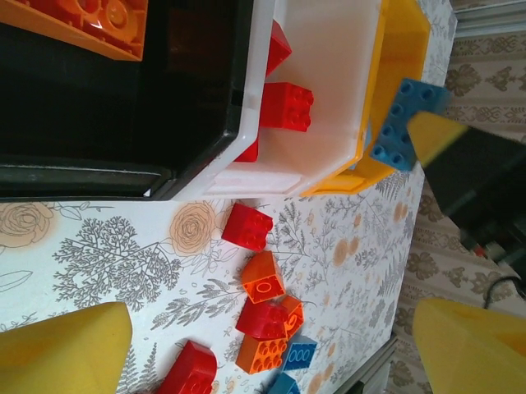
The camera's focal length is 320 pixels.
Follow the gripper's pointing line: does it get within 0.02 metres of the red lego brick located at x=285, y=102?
no
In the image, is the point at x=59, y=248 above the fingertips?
Yes.
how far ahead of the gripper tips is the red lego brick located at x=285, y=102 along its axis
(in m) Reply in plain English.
0.160 metres more.
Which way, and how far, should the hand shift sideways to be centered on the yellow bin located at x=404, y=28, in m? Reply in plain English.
Maybe 0.126 metres to the right.
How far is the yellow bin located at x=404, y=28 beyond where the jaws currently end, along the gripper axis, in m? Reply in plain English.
0.264 metres ahead.
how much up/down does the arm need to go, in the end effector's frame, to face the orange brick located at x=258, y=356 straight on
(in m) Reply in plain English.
It's 0.196 metres down.
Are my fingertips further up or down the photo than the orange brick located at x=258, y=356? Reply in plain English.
In the photo, the fingertips appear further up.
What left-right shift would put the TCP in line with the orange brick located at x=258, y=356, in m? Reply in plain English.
Best guess: 0.009 metres to the left.
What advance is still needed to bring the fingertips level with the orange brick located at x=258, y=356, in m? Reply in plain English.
It's 0.136 metres.
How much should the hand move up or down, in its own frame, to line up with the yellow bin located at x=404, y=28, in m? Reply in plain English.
It's 0.085 metres up in the gripper's frame.
